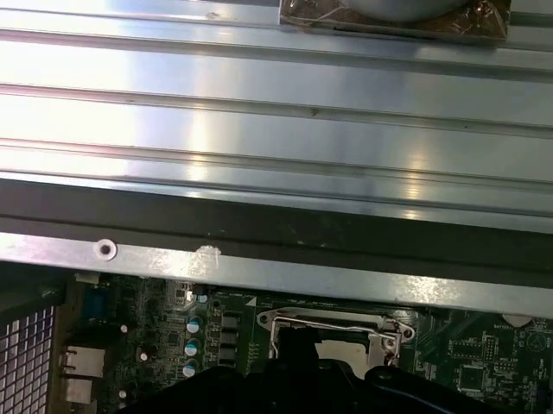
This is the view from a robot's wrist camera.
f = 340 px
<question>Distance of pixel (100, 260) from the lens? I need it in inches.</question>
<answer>3.0 inches</answer>
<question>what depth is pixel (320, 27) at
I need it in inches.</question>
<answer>9.7 inches</answer>
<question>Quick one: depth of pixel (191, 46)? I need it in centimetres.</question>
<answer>24.9 centimetres</answer>
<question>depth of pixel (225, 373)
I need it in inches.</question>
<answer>4.2 inches</answer>
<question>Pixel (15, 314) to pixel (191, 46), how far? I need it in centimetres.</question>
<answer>20.2 centimetres</answer>
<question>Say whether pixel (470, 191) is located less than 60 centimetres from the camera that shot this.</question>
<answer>yes</answer>
